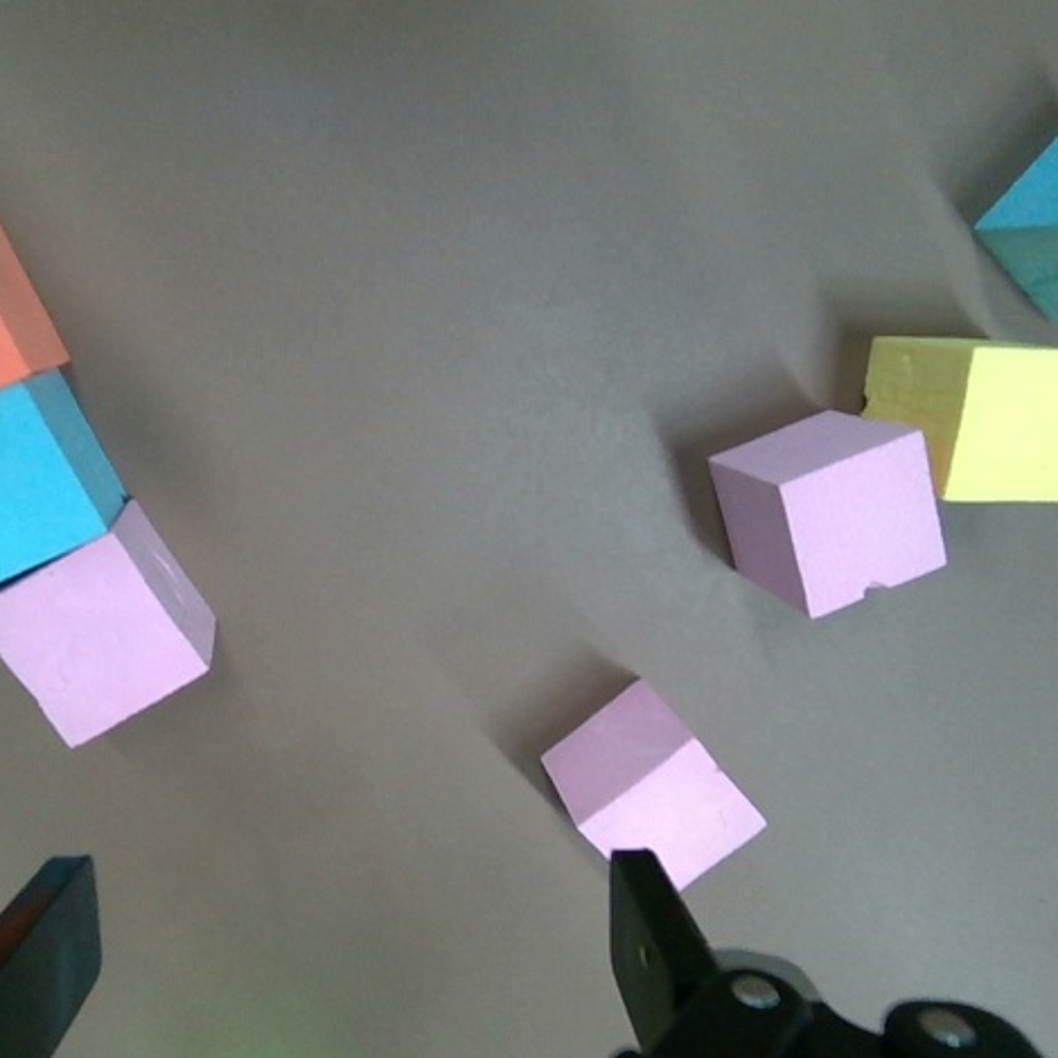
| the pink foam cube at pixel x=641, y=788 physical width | 3.1in. |
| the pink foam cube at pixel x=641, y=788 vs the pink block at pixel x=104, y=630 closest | The pink block. |
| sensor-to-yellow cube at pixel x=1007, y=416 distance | 13.0in. |
